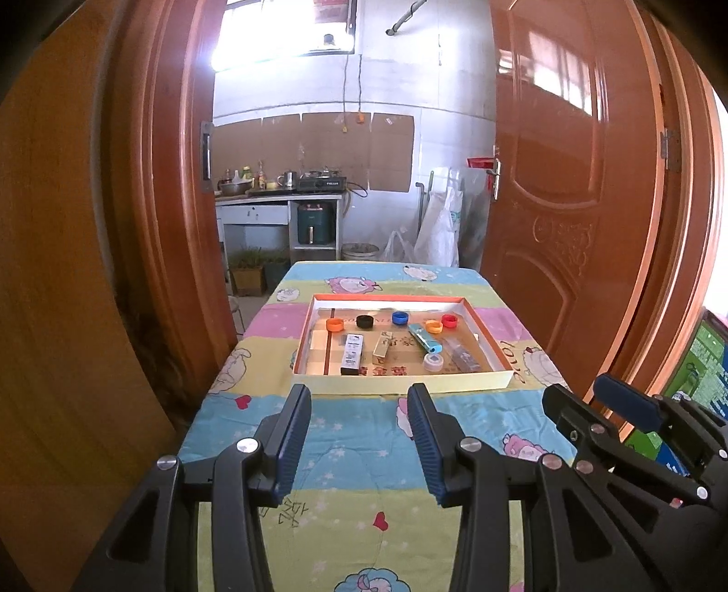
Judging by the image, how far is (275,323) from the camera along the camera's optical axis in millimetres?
488

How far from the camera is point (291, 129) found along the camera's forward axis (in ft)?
6.420

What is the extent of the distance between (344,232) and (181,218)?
2021mm

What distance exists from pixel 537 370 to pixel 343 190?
1608 millimetres

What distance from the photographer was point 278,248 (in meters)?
2.126

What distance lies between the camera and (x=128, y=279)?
23.9 cm

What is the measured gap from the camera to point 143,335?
0.835 feet

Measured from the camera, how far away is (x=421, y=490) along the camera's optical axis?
8.76 inches

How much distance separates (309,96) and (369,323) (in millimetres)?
2207

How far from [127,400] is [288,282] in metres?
0.499

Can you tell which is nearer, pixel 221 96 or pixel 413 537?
pixel 413 537

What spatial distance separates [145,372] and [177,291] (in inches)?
4.09

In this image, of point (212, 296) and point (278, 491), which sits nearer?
point (278, 491)

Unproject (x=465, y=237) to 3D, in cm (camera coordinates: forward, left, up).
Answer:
(178.7, -68.3, 40.0)

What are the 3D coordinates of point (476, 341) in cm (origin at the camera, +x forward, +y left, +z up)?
(45.2, -19.4, -7.6)

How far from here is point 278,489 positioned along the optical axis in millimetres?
62

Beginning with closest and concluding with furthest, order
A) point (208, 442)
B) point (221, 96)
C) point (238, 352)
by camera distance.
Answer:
point (208, 442) < point (238, 352) < point (221, 96)

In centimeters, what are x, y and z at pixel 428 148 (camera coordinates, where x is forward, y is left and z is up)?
(202.8, -52.2, 120.4)

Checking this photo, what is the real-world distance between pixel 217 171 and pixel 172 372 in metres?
2.404

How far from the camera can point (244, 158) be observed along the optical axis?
2037mm

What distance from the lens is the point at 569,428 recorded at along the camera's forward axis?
93 millimetres

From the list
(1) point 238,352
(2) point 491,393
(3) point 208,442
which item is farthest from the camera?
(1) point 238,352

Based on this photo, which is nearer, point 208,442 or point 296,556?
point 296,556
